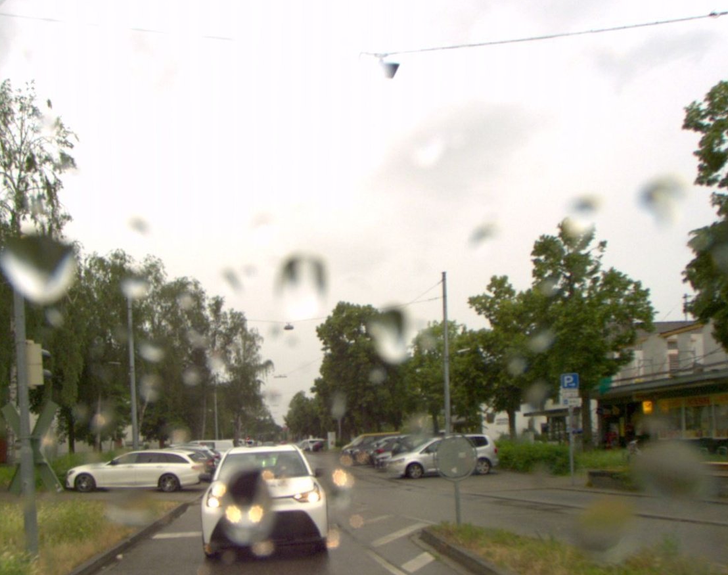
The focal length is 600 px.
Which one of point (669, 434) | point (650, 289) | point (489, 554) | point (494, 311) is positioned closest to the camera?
point (489, 554)

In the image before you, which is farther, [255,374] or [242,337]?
[242,337]

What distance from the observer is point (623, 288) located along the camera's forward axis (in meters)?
29.6

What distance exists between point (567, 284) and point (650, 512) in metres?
19.4

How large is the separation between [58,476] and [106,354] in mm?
18216

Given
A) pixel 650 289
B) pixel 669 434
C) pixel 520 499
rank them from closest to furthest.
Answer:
pixel 520 499
pixel 650 289
pixel 669 434

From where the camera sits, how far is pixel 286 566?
728 centimetres

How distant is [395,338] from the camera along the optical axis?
52.7 meters

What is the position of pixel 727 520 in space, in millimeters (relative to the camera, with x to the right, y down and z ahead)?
(6432, 4220, 11298)

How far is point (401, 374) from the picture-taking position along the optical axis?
5096 centimetres

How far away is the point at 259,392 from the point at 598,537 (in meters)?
49.7

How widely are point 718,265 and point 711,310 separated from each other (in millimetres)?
1333

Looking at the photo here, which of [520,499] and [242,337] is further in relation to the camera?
[242,337]

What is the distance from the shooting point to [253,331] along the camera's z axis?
6533 cm

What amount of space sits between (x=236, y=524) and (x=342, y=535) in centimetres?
312

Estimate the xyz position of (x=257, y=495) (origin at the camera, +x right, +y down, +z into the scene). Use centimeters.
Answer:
(-140, 267, 738)

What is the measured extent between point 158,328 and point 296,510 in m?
43.2

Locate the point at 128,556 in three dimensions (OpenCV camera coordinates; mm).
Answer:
(-3599, 4003, 8107)

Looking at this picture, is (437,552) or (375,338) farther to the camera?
(375,338)

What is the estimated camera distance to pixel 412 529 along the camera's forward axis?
10134 millimetres

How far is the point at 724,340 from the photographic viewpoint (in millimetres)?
19768

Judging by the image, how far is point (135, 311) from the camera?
35998 mm

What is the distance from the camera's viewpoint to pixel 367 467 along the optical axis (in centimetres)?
3244
